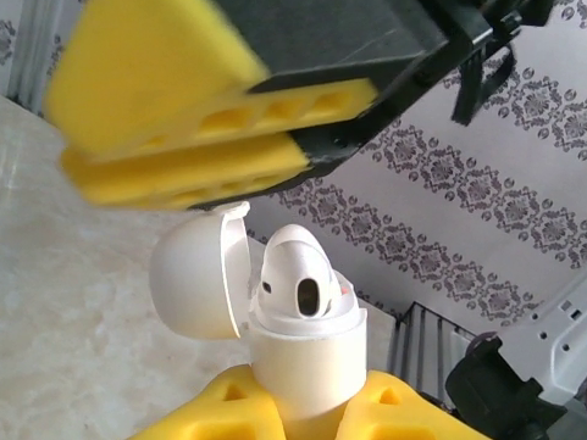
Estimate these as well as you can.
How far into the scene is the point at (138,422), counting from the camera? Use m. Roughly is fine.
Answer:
0.38 m
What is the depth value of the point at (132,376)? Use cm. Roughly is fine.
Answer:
41 cm
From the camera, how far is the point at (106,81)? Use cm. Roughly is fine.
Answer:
8 cm
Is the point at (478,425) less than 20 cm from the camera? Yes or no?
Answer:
no
